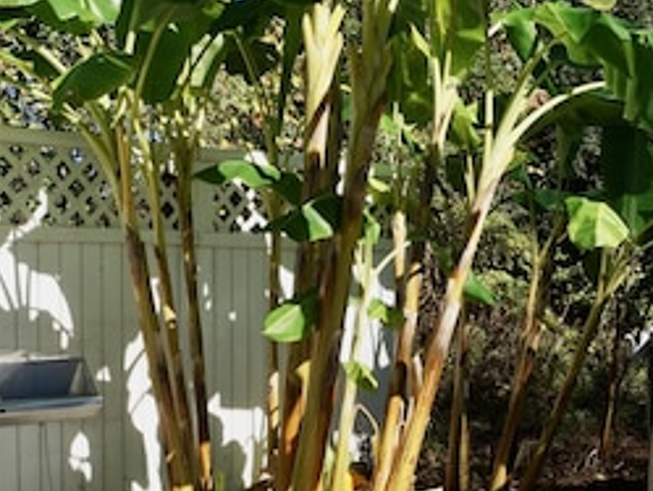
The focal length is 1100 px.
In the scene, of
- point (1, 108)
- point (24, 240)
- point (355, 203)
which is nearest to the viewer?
point (355, 203)

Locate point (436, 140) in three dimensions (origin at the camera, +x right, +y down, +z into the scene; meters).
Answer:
(0.52, -0.50, 5.42)

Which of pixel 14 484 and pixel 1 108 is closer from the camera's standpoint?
pixel 14 484

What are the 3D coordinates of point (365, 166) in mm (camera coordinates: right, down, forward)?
(169, -341, 4937)

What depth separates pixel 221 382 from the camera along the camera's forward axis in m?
6.83

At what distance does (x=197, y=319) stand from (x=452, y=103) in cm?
169

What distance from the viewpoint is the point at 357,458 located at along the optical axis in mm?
7671

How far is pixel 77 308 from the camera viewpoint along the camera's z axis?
241 inches

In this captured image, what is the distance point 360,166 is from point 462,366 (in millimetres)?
2329

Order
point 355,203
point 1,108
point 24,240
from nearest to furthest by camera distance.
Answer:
1. point 355,203
2. point 24,240
3. point 1,108

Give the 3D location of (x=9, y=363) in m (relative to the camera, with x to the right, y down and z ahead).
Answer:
(-1.29, 0.48, 4.37)

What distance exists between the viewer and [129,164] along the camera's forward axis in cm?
536

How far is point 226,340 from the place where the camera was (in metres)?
6.86

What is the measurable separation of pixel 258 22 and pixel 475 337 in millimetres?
5149

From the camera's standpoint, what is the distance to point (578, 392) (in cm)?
958

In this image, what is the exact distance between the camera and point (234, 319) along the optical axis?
694 cm

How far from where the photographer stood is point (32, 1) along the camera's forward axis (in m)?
4.45

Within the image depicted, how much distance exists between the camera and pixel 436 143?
543cm

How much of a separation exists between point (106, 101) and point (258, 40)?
0.98 m

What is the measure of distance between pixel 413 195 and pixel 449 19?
5.19ft

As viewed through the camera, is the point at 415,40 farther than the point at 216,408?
No

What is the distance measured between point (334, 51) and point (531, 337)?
2.39 m
